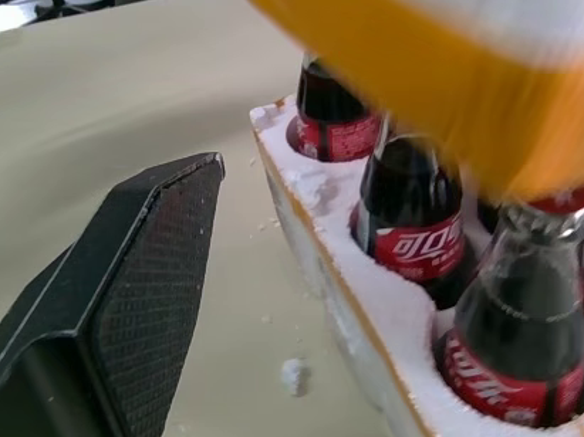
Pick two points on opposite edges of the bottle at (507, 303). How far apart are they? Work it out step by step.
Actual size: about 4.1 cm
Endpoints: (459, 301), (581, 307)
Size in pixels = sqrt((581 - 459)^2 + (307 - 301)^2) = 122 px
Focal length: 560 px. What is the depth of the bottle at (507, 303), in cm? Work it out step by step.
Distance from the camera = focal length * actual size / size in pixels = 560 * 4.1 / 122 = 18.8 cm
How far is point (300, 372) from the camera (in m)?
0.309
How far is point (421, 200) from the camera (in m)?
0.245
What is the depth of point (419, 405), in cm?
19.7
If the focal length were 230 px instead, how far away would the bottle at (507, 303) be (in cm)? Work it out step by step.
Distance from the camera = focal length * actual size / size in pixels = 230 * 4.1 / 122 = 7.7 cm
